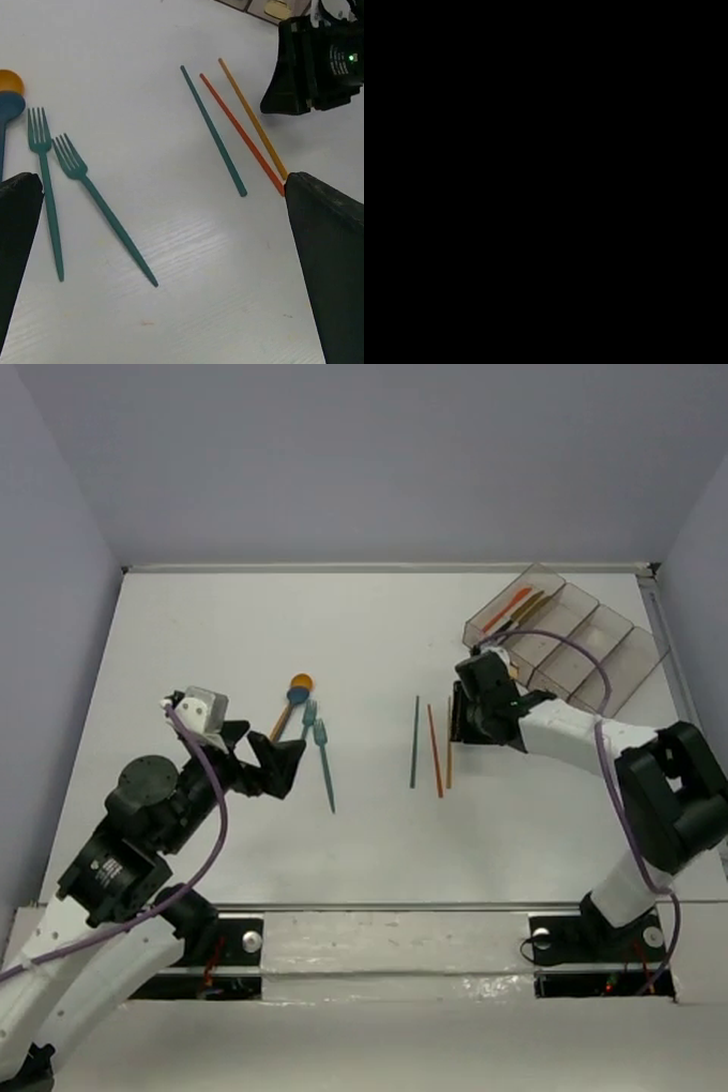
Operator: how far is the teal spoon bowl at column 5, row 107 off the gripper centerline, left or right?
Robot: Left: 17 centimetres.
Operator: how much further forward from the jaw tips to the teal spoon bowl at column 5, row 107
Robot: 21 centimetres.
